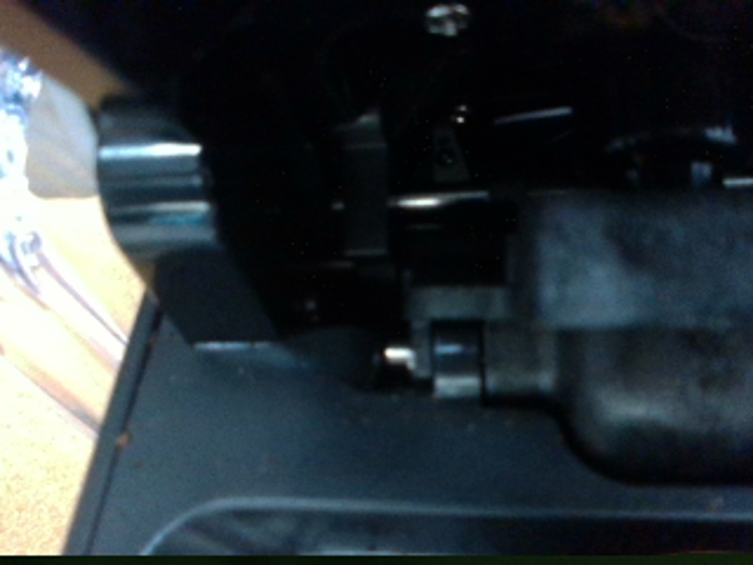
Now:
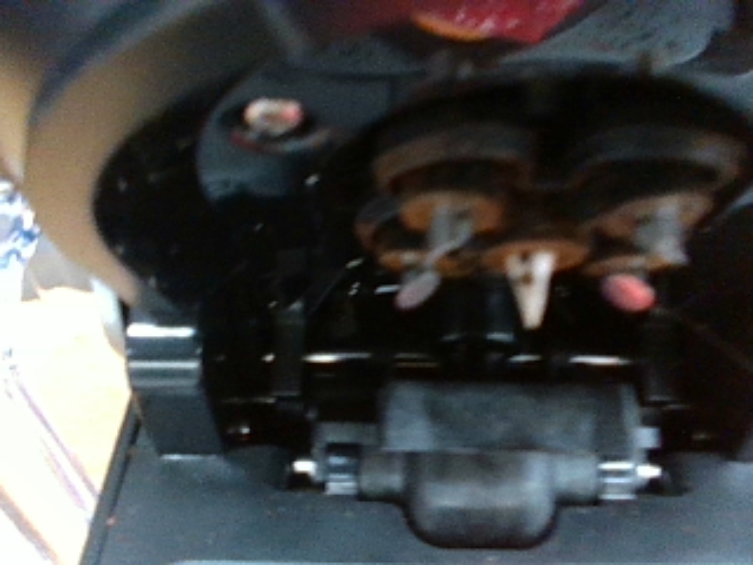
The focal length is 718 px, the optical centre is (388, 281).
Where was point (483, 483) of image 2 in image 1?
[702, 380]
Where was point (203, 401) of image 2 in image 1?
[231, 260]
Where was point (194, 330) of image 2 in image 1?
[197, 141]
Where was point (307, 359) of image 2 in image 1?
[395, 203]
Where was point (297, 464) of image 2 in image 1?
[389, 354]
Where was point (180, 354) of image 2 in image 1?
[181, 183]
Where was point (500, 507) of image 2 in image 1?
[729, 418]
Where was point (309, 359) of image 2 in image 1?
[398, 203]
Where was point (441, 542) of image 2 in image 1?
[626, 474]
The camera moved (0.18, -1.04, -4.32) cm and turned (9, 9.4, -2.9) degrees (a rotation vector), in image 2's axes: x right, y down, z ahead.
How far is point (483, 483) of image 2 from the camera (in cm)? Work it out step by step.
Same point in image 1: (702, 380)
Lens distortion: small
Corrected for the turn = (702, 380) rotated by (-9, -9.4, 2.9) degrees = (570, 502)
Parallax in x = 570 - 483 = 87 px
Pixels from centre = 570 - 388 = 182 px
Depth = (focal length * move right - pixels from centre * move ahead) / parallax = (718 * 0.18 - 182 * (-4.32)) / 87 = (129.24 - (-786.24)) / 87 = 915.48 / 87 = 10.5 cm
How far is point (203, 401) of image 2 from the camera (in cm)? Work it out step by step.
Same point in image 1: (231, 260)
Lens distortion: small
Corrected for the turn = (231, 260) rotated by (-9, -9.4, 2.9) degrees = (98, 364)
Parallax in x = 98 - 203 = -105 px
Pixels from centre = 98 - 388 = -290 px
Depth = (focal length * move right - pixels from centre * move ahead) / parallax = (718 * 0.18 - (-290) * (-4.32)) / (-105) = (129.24 - 1252.8) / (-105) = -1123.56 / (-105) = 10.7 cm
